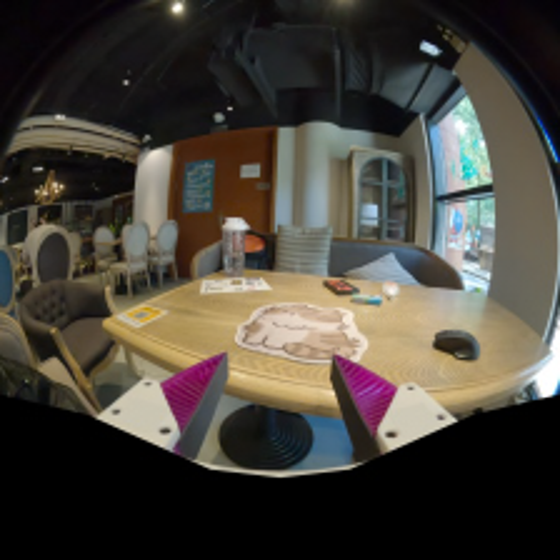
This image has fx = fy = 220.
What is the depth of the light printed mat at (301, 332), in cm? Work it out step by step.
Actual size ≈ 24.2 cm
Endpoints: (244, 325), (366, 341)
Apparent size = √((366 − 244)² + (341 − 325)²) = 123 px
Distance from the camera = focal length × actual size / apparent size = 220 × 24.2 / 123 = 43.3 cm
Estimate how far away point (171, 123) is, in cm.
266.3
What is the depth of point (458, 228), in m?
1.550
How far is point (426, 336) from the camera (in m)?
0.377
